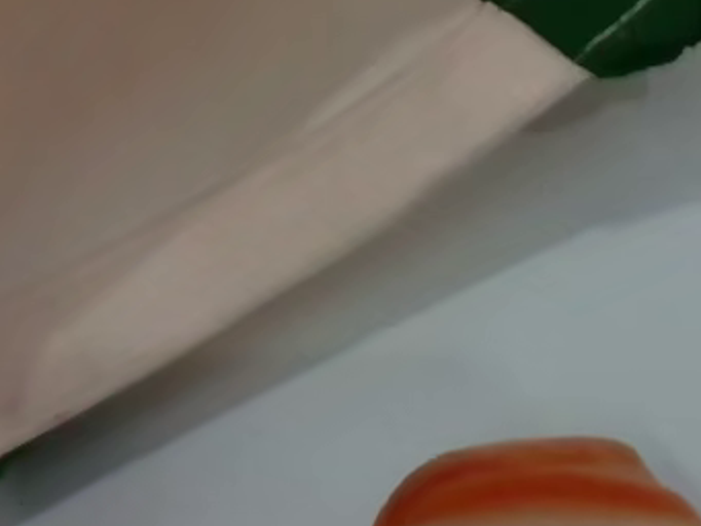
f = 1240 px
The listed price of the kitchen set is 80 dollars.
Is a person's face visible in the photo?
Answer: No, it is not.
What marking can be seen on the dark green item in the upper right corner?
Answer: A thin, pale line runs across the dark green item.
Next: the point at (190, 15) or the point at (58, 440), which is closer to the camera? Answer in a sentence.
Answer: Pretty sure it's the point at (58, 440).
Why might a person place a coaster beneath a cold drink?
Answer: A coaster protects the surface beneath the drink from moisture.
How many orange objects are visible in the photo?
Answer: There is one orange object visible.
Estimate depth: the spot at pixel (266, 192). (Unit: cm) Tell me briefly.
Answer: About 26.1 cm from the camera.
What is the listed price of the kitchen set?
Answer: The listed price of the kitchen set is 80 dollars.
